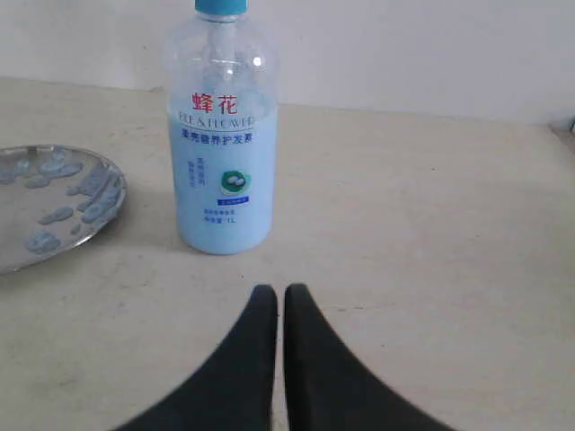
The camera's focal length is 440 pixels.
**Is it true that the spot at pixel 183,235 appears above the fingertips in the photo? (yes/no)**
Yes.

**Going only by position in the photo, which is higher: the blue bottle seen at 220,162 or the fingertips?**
The blue bottle seen at 220,162 is higher in the photo.

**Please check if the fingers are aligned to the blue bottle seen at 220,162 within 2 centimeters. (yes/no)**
No

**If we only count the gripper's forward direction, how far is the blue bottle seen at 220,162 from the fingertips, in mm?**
The blue bottle seen at 220,162: 220 millimeters.

